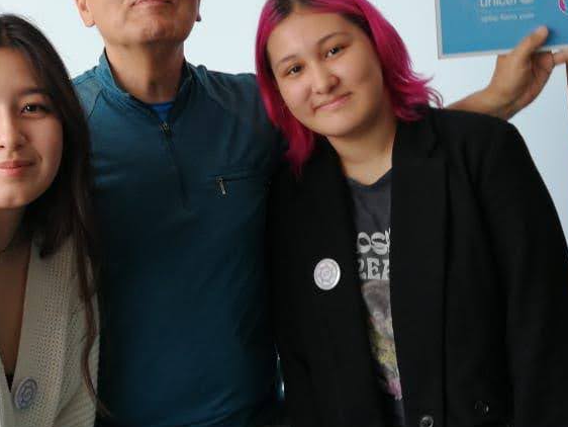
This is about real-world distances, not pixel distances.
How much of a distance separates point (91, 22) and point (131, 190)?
334 millimetres

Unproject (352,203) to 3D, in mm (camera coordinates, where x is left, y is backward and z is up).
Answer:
(-106, -1522, 17)

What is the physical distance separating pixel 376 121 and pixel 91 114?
1.65 feet

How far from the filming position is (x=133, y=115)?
1599 mm

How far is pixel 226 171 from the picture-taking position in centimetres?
159

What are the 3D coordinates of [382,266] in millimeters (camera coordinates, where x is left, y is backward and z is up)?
(-146, -1467, -78)

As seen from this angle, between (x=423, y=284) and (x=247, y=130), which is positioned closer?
(x=423, y=284)

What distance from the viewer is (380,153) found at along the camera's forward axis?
1506mm

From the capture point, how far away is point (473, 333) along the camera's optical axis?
1.40m

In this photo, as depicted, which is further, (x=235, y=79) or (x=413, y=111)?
(x=235, y=79)

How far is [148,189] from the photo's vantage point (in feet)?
5.08

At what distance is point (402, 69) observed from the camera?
4.86 ft

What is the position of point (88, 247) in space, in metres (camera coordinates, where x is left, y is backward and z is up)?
(0.30, -1.40, -0.05)

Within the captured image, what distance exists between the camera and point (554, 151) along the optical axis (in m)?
2.37

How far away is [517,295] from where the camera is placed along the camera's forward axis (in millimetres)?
1396

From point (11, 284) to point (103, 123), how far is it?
0.36 meters

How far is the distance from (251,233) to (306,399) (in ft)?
0.92

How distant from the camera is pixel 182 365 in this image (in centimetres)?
154

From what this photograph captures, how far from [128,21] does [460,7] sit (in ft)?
1.80

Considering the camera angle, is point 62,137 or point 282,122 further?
point 282,122

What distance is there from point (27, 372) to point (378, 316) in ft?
1.74
